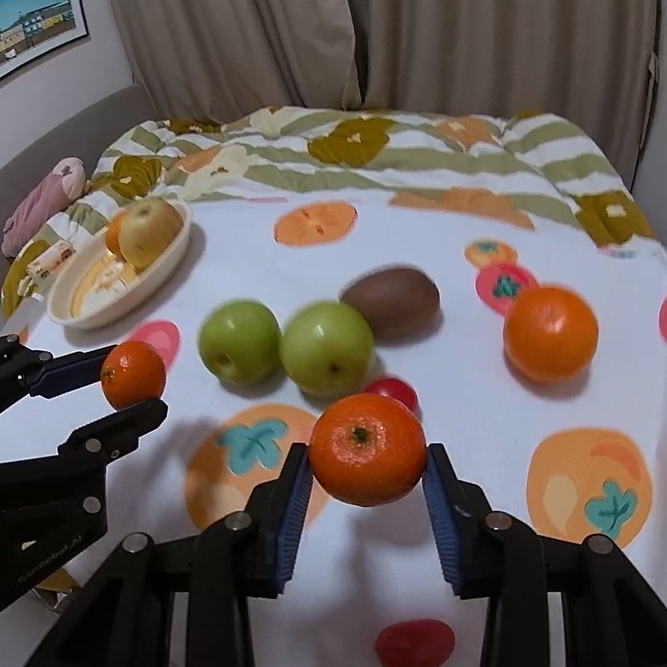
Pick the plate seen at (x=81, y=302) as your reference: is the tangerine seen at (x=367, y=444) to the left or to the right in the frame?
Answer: Right
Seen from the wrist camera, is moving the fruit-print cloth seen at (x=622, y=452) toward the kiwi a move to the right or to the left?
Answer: Left
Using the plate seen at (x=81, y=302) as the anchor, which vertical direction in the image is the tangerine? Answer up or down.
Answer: Down
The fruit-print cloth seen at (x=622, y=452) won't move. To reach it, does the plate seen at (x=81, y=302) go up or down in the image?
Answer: Down
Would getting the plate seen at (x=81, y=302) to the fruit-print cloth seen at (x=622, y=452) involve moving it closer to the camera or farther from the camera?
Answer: Closer
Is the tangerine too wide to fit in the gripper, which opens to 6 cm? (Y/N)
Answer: N
